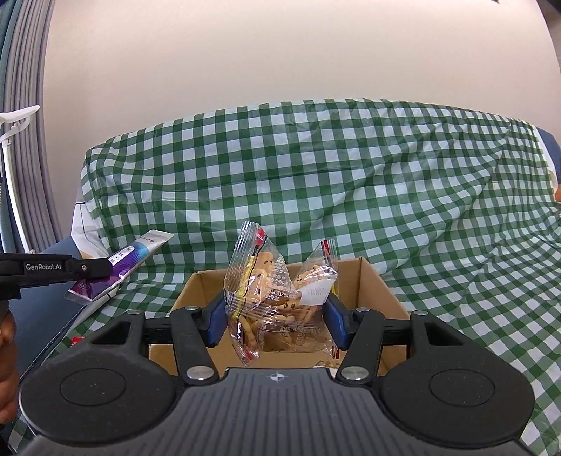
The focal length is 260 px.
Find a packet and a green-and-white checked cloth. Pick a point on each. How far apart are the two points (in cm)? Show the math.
Packet: pixel (273, 314), depth ≈ 11.9 cm
Green-and-white checked cloth: pixel (443, 195), depth ≈ 61.0 cm
Gap in the image plane ≈ 47.7 cm
Depth gap = 61.0 − 11.9 = 49.1 cm
Total distance = √(gap in the image plane² + depth gap²) = √(47.7² + 49.1²) = 68.5 cm
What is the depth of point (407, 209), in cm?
62.0
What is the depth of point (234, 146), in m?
0.643
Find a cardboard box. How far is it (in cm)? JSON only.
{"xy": [361, 287], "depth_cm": 41.3}
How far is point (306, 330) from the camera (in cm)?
12.1
